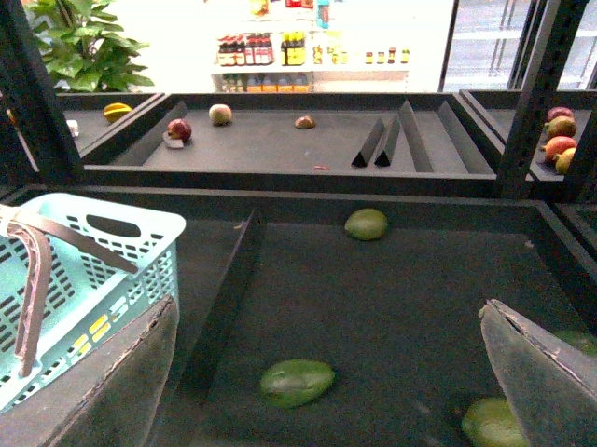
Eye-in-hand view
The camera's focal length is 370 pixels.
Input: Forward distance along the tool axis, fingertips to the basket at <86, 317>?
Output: Around 202 millimetres.
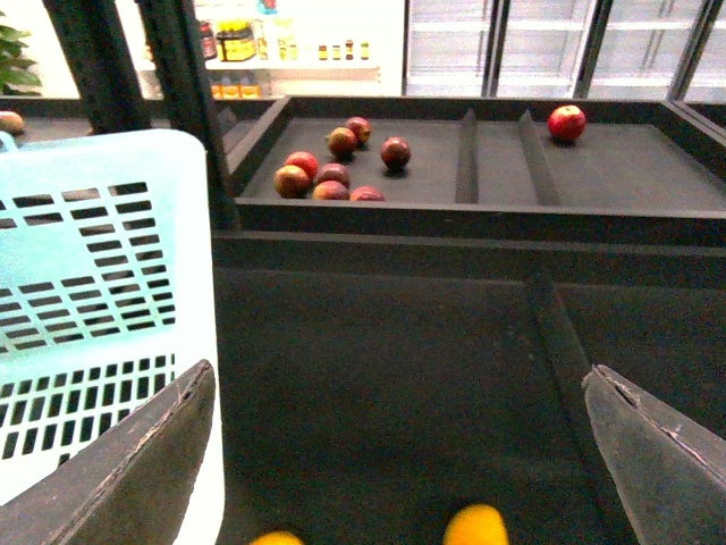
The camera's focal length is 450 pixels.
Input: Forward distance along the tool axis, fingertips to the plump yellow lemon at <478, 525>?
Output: Around 171 millimetres.
